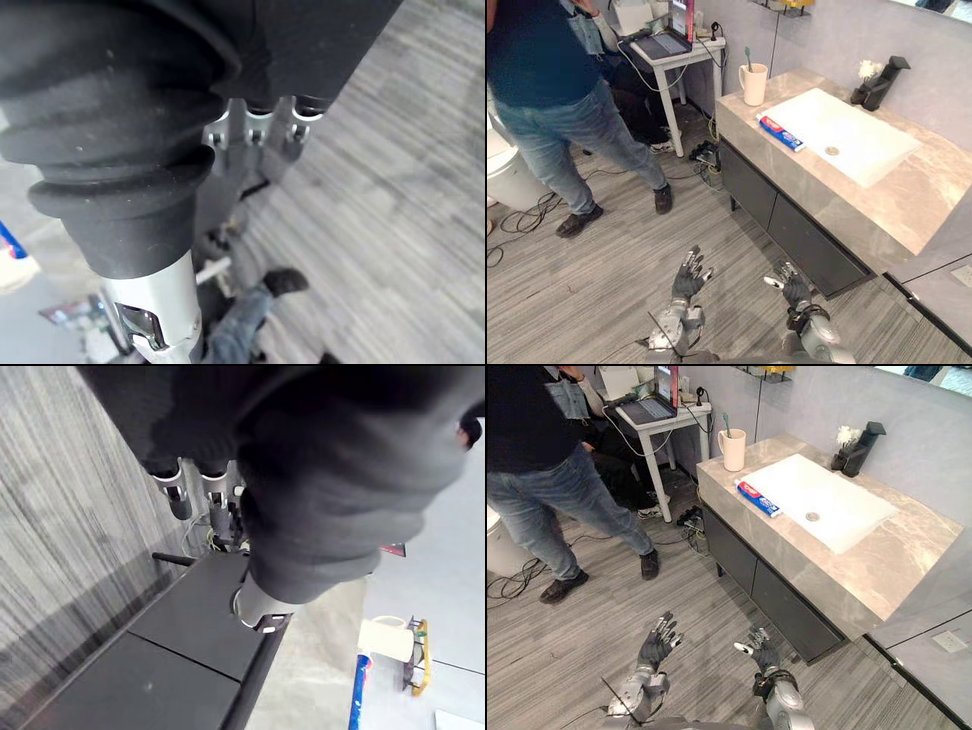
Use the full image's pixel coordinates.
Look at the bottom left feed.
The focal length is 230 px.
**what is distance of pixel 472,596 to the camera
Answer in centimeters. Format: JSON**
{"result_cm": 111.6}

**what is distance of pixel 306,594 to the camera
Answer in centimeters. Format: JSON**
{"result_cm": 7.5}

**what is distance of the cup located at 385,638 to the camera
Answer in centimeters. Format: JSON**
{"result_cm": 53.1}

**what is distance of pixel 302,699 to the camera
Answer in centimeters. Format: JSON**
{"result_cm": 38.8}

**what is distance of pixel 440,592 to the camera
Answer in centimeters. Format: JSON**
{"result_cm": 115.6}

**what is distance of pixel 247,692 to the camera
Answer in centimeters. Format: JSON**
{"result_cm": 39.8}

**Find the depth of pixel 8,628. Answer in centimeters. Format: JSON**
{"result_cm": 52.9}

